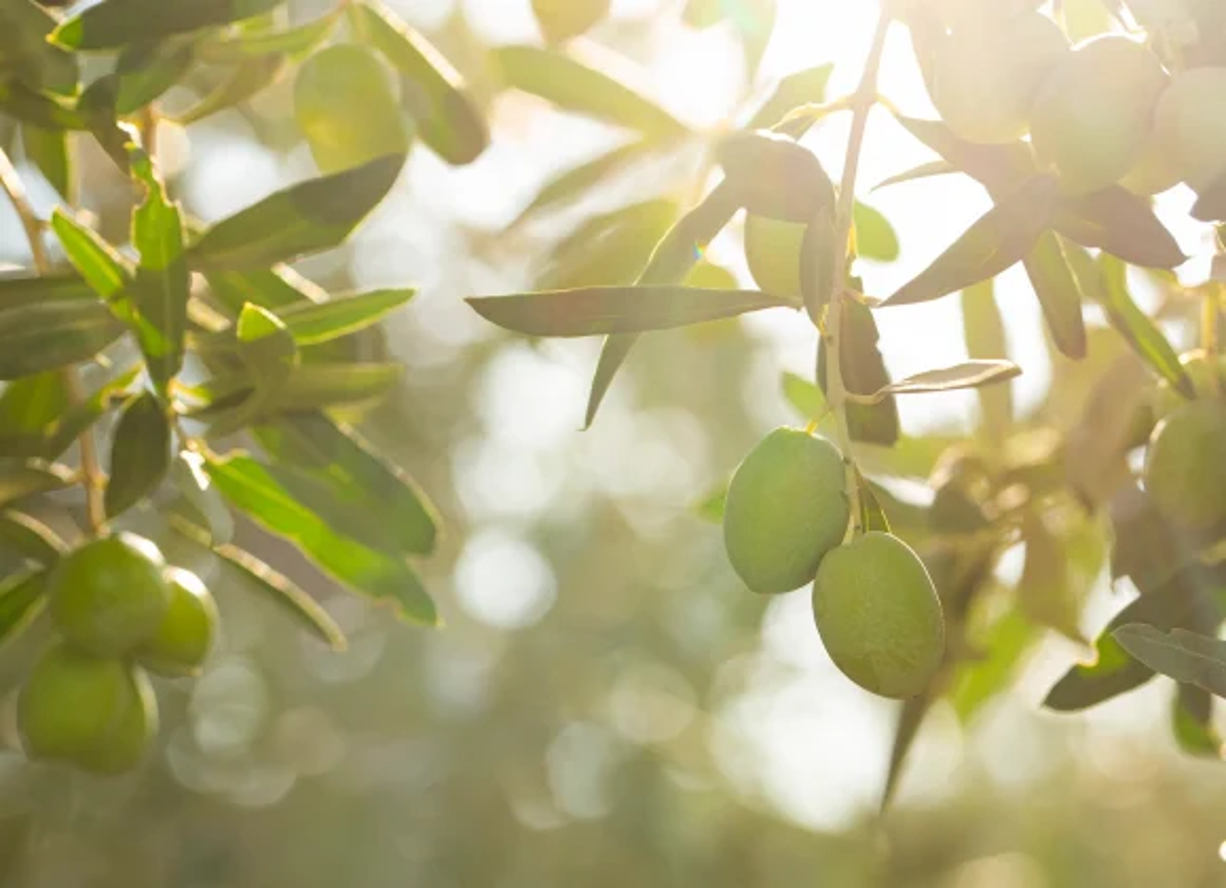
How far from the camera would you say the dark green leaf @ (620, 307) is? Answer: Roughly 314 millimeters.
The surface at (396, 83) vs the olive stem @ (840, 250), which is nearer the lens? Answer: The olive stem @ (840, 250).
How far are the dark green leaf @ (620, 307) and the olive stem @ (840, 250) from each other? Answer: Roughly 32 millimeters.
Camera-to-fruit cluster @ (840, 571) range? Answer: Roughly 303 millimeters.
